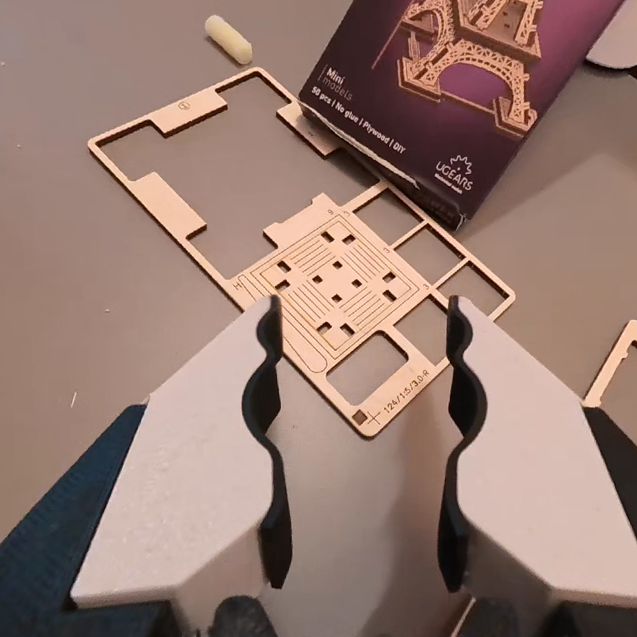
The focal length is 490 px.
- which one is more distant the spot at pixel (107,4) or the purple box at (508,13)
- the spot at pixel (107,4)
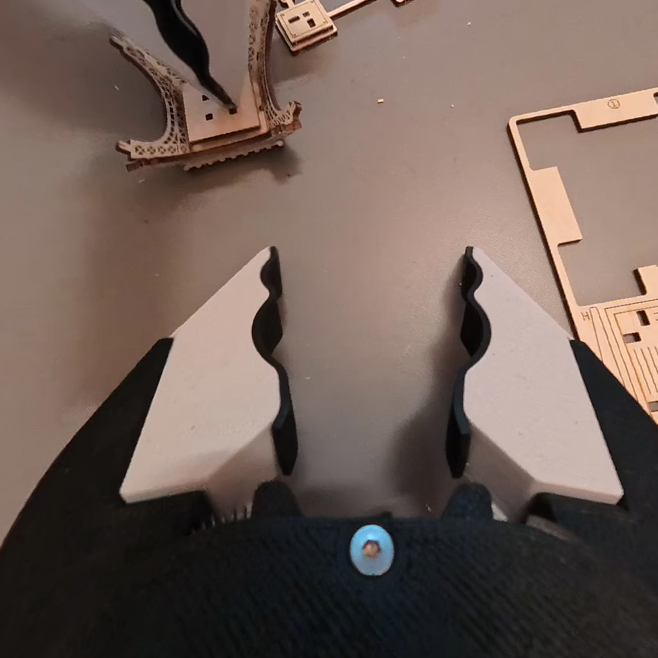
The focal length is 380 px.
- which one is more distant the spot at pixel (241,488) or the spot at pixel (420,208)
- the spot at pixel (420,208)
